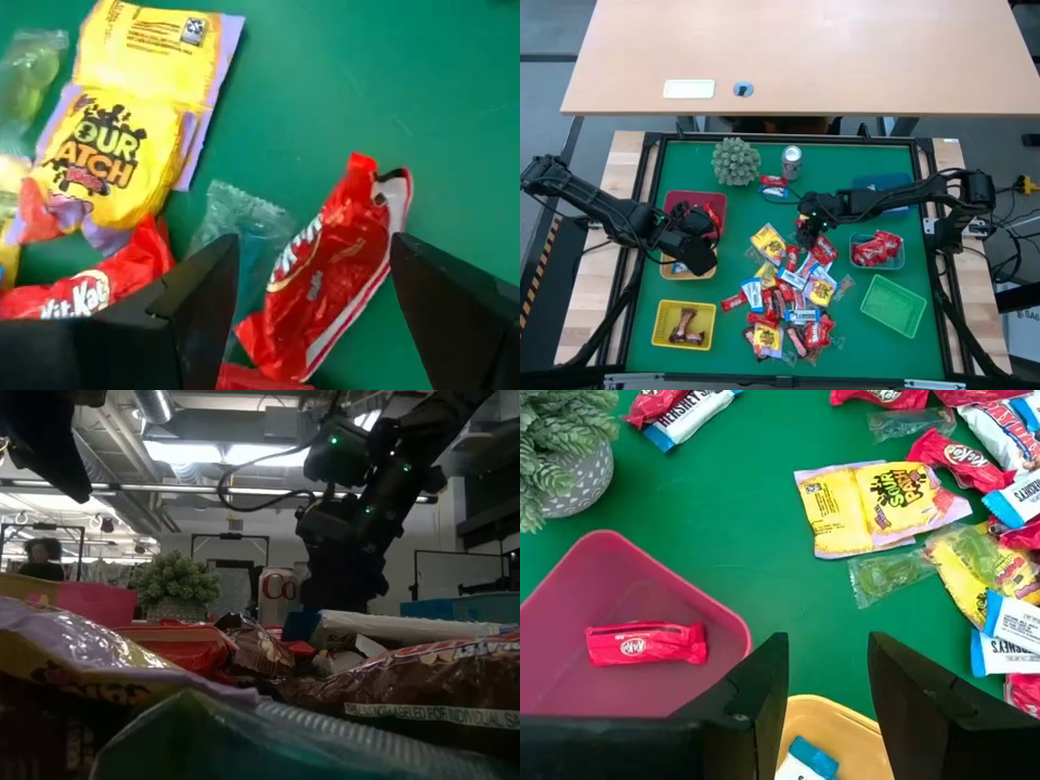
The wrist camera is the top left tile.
### Please report the distance between the lens and the spot at (264, 116). (Unit: centimetres) Write numbers in words.
Fifteen centimetres.

### Answer this for the image: the red foil-wrapped candy bar at (329, 270) closer to the camera than the spot at (4, 112)? Reply YES or NO.
YES.

### In terms of distance to the camera, which is greater: the spot at (353, 259) or the spot at (214, 175)?
The spot at (214, 175).

### Depth reading at the spot at (303, 221) in centimetres? Write numbers in words.
Fourteen centimetres.

### What distance separates the spot at (153, 66) from the camera in centimetres? Write numbers in words.
Sixteen centimetres.

### Work out how far the spot at (211, 78) is from the camera's viewpoint. (Unit: centimetres) Write numbers in words.
Sixteen centimetres.

